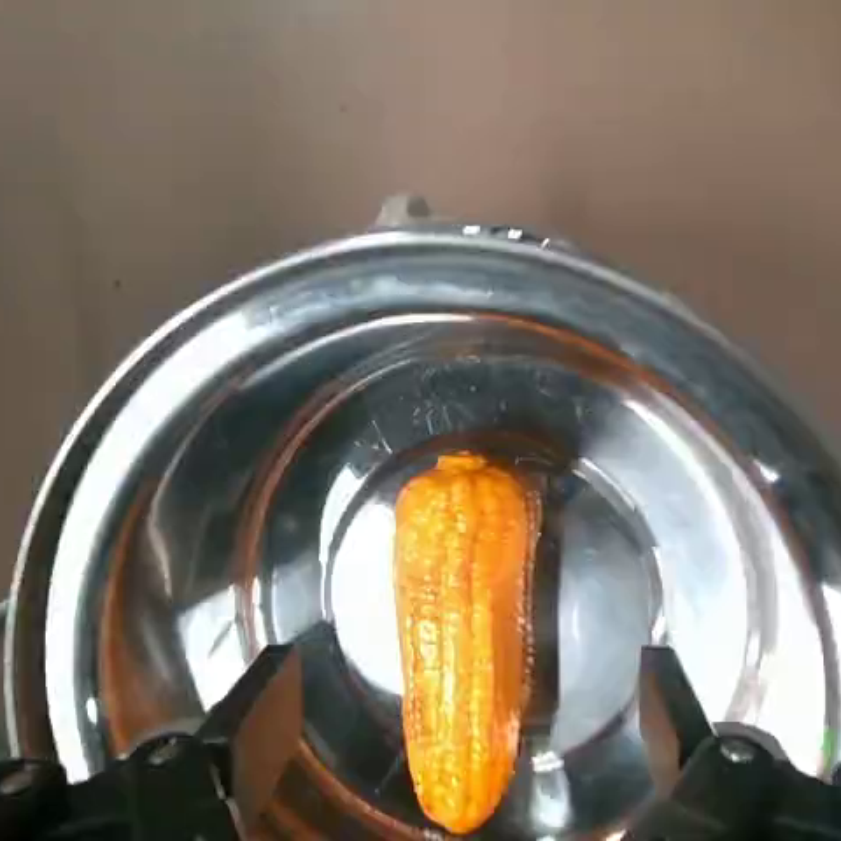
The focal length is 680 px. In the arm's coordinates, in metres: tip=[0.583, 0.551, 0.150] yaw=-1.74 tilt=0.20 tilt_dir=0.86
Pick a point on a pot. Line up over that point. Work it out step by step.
Pot: at (177, 456)
Going straight down, the gripper lands at: (516, 593)
Error right in the image ≈ -0.097 m
Error up in the image ≈ 0.045 m
Image right, in the arm's axes = (cos(yaw), sin(yaw)) = (cos(-1.74), sin(-1.74)) = (-0.168, -0.986)
Image up, in the arm's axes = (-sin(yaw), cos(yaw)) = (0.986, -0.168)
Move = error right × image right + error up × image up = -0.097 × (-0.168, -0.986) + 0.045 × (0.986, -0.168) = (0.061, 0.088) m
New position = tip + move = (0.583, 0.551) + (0.061, 0.088) = (0.644, 0.639) m
Distance to move = √(0.061² + 0.088²) = 0.107 m
Lined up before moving (within 0.02 m)? 0.107 ≥ 0.02, so no
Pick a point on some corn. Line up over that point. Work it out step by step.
Corn: at (465, 598)
Going straight down, the gripper lands at: (516, 593)
Error right in the image ≈ -0.014 m
Error up in the image ≈ 0.001 m
Image right, in the arm's axes = (cos(yaw), sin(yaw)) = (cos(-1.74), sin(-1.74)) = (-0.168, -0.986)
Image up, in the arm's axes = (-sin(yaw), cos(yaw)) = (0.986, -0.168)
Move = error right × image right + error up × image up = -0.014 × (-0.168, -0.986) + 0.001 × (0.986, -0.168) = (0.003, 0.014) m
New position = tip + move = (0.583, 0.551) + (0.003, 0.014) = (0.586, 0.565) m
Distance to move = √(0.003² + 0.014²) = 0.014 m
Lined up before moving (within 0.02 m)? 0.014 < 0.02, so yes
